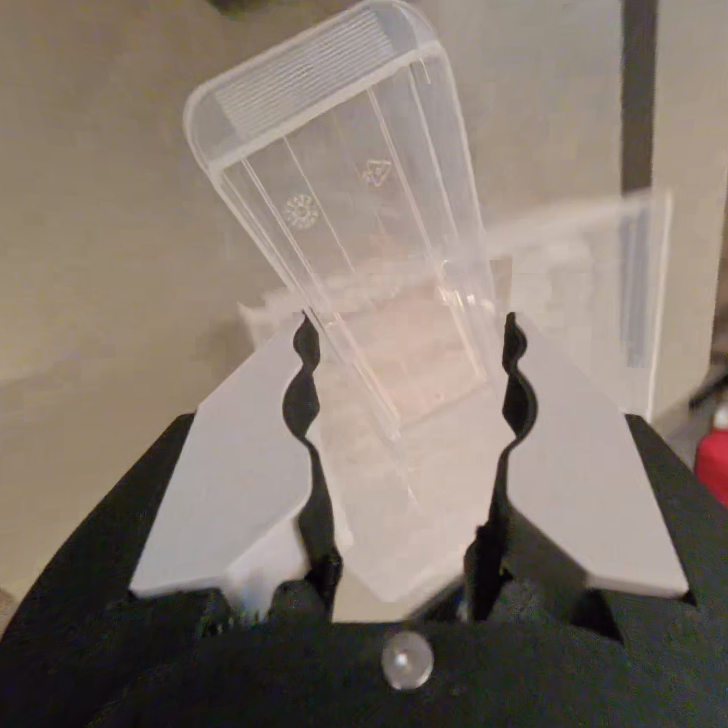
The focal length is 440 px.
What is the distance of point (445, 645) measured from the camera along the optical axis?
51 millimetres

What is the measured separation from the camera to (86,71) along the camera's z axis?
0.746ft

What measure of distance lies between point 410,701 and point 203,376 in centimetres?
27.7

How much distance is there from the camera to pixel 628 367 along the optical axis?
0.440 m

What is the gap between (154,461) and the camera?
84 millimetres

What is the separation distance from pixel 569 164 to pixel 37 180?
37.6cm

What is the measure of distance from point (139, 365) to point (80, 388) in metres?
0.032

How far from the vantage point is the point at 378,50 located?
4.40 inches

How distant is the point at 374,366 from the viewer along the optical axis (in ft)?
0.512

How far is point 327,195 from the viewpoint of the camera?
0.116 m

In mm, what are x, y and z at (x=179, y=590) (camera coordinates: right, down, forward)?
(-24, 31, 64)

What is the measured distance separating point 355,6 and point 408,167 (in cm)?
20.0

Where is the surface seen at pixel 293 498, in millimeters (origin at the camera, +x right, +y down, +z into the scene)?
(-11, 22, 74)

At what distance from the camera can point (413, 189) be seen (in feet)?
0.397

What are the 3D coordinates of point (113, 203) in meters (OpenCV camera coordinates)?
(-0.131, -0.087, 0.250)

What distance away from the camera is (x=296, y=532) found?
0.233 ft
